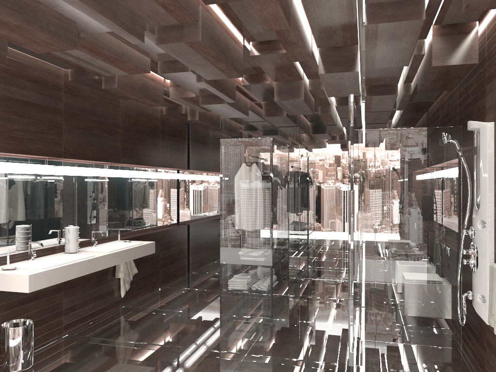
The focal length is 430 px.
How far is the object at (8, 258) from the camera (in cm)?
350.4
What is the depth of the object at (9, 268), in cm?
333.2
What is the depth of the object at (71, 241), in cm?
417.7
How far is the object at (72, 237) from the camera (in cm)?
418.4
